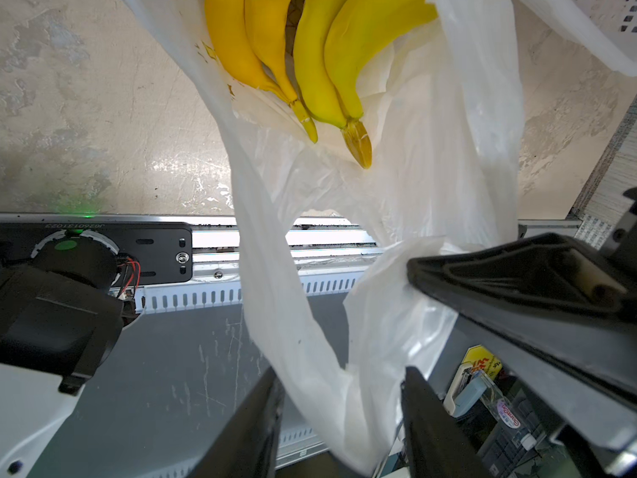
**Question:** How far must the end effector move forward until its tips are level with the banana seen at (267, 1) (mm)? No need to be exact. Digits only.
**Answer:** 203

**Question:** How far left or right of the fingertips is the banana seen at (267, 1) (mm)? No need to be exact. Digits only. Count left as positive.
**Answer:** 60

**Question:** From the gripper's perspective, how far above or below its aim is the banana seen at (267, 1) (mm)? No need to be exact. Digits only. Count up as positive.
**Answer:** 130

